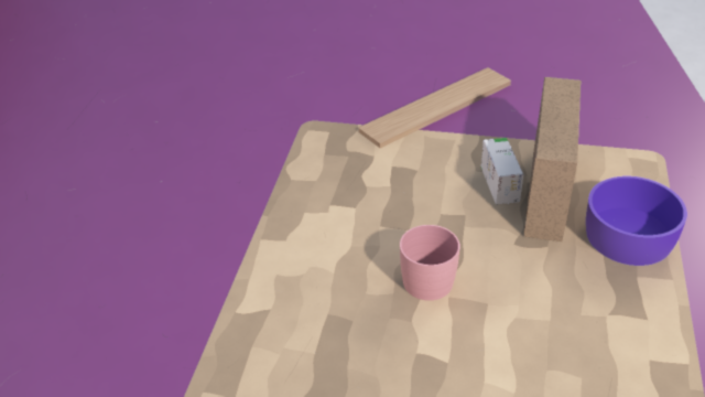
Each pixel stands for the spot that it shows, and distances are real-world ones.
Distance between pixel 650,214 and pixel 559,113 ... 4.7 inches
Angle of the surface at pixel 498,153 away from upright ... 90°
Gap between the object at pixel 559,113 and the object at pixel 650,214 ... 0.6 inches
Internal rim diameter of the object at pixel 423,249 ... 1.7 inches
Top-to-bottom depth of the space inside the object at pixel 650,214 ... 1.2 inches
